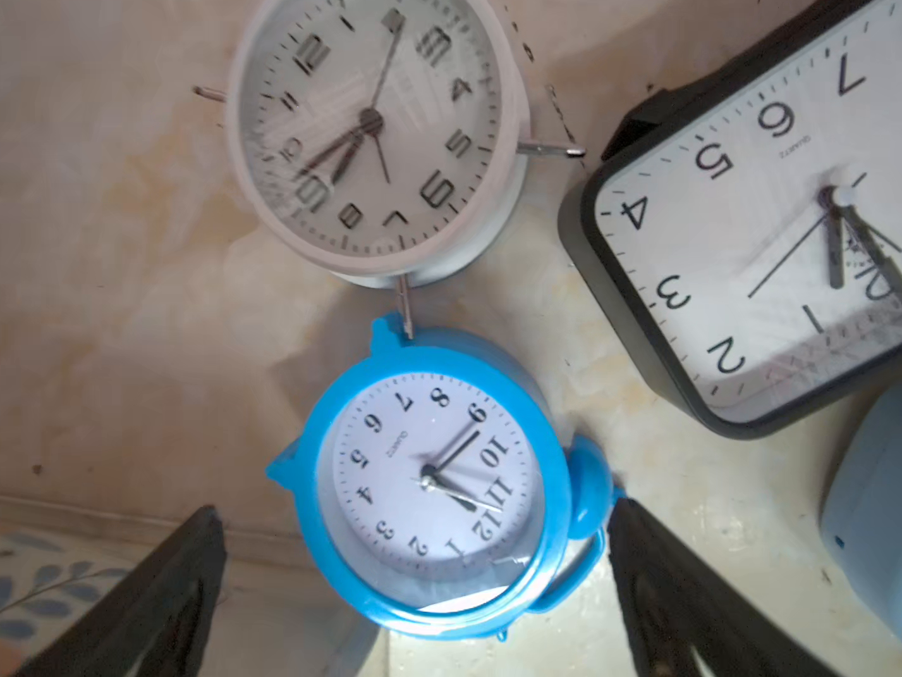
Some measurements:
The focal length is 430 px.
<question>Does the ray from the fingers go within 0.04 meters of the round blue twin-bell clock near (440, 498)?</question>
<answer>no</answer>
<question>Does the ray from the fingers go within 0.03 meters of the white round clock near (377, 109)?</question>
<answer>no</answer>
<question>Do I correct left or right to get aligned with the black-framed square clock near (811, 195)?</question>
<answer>right</answer>
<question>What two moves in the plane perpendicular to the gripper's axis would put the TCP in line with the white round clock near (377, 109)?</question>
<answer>left: 1.3 centimeters and up: 7.4 centimeters</answer>
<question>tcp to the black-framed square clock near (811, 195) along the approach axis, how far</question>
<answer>approx. 7.7 centimeters</answer>
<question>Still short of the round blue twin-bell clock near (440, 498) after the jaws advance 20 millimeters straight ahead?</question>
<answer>yes</answer>
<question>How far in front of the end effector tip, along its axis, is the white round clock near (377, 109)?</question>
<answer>approx. 10.3 centimeters</answer>
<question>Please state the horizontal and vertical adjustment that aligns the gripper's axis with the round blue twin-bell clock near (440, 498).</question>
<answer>right: 1.2 centimeters and down: 5.7 centimeters</answer>
